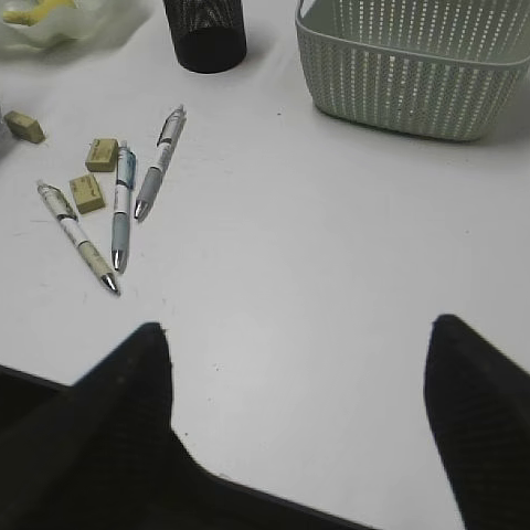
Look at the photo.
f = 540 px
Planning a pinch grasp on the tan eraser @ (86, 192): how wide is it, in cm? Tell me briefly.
The tan eraser @ (86, 192) has a width of 2.2 centimetres.
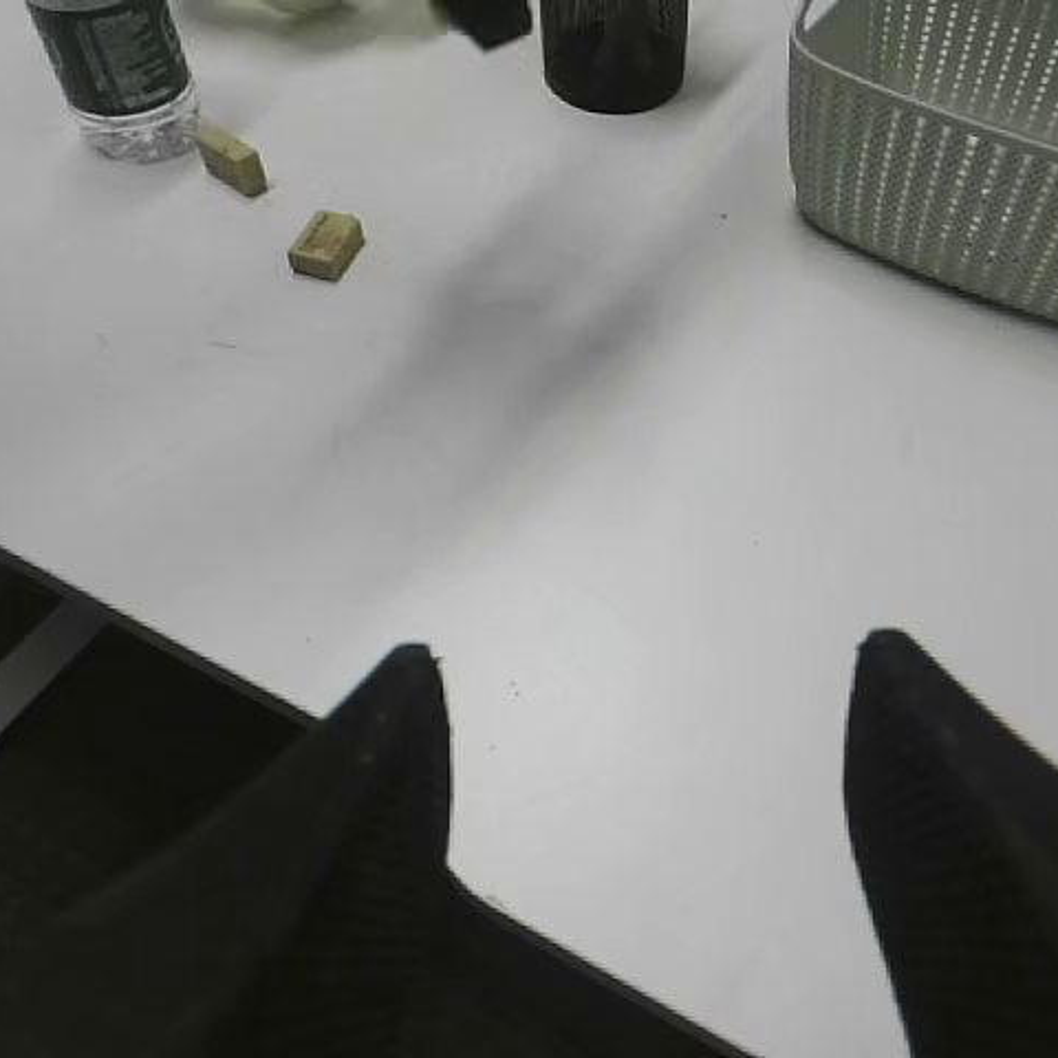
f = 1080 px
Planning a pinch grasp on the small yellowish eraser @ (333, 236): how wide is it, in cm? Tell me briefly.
The small yellowish eraser @ (333, 236) has a width of 2.5 centimetres.
